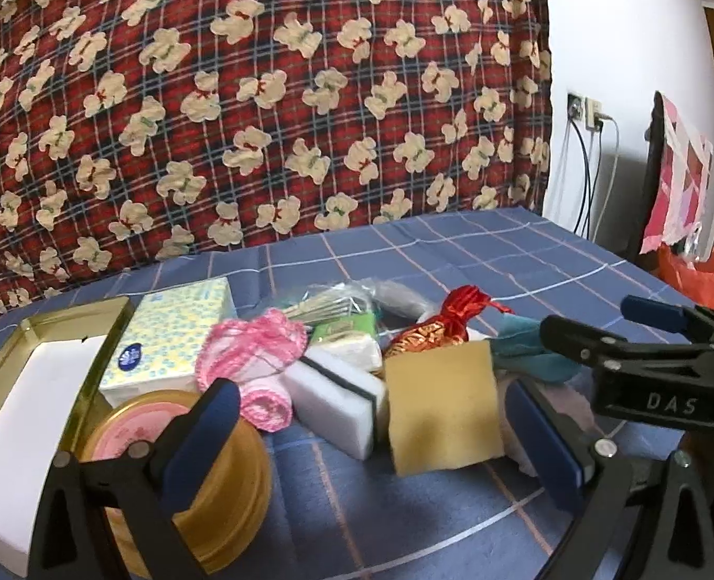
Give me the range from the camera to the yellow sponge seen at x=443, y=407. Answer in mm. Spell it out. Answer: one hundred forty-six millimetres
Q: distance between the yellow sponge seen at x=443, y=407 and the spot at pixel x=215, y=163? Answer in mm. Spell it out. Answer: four hundred thirty-nine millimetres
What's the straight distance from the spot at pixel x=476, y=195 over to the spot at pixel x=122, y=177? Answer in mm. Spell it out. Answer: six hundred thirty-seven millimetres
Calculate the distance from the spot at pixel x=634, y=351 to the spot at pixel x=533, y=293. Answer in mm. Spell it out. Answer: two hundred fifty-eight millimetres
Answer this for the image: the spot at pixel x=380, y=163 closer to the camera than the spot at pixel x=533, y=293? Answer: no
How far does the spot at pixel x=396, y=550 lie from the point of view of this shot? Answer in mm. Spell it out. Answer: one hundred twenty millimetres
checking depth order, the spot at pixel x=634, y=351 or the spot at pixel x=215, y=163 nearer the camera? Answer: the spot at pixel x=634, y=351
